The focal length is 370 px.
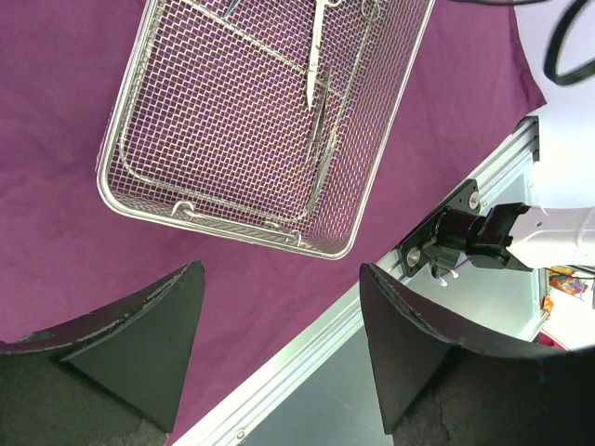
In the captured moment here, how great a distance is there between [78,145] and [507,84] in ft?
2.094

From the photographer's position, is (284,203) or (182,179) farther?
(284,203)

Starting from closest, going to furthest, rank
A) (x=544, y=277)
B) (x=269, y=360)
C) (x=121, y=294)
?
(x=121, y=294)
(x=269, y=360)
(x=544, y=277)

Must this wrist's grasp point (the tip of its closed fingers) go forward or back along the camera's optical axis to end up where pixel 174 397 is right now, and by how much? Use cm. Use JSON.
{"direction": "back", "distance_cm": 3.6}

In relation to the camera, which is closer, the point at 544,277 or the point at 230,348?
the point at 230,348

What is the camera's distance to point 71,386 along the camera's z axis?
62mm

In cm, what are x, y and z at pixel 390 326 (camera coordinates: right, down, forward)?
(2.7, 2.8, 10.3)

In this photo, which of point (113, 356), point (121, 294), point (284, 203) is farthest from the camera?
point (284, 203)

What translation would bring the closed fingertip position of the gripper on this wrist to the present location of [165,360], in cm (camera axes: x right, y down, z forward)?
(-3.3, 2.2, -4.3)

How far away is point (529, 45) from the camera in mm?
619

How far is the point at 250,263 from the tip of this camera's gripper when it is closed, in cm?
25.6

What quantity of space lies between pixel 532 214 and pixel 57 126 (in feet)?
1.659

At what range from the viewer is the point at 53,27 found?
0.854 feet

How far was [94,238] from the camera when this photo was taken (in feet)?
1.006

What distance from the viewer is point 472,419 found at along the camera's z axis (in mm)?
59

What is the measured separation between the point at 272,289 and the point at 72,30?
30.4 centimetres

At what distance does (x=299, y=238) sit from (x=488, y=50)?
45.4 centimetres

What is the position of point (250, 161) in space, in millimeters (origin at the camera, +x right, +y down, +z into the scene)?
(-46, -67, 372)

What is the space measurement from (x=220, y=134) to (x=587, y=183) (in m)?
0.699

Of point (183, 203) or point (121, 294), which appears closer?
point (183, 203)

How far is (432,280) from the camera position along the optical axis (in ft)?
2.015

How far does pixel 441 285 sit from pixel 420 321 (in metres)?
0.597

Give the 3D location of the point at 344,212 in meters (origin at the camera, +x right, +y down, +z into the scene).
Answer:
(0.054, -0.016, 0.402)

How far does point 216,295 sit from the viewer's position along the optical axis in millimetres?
385

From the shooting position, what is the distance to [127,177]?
310 millimetres

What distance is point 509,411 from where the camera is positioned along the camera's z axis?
0.051 metres

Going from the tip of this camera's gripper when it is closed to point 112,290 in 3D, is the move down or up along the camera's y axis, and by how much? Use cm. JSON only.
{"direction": "down", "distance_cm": 3.9}
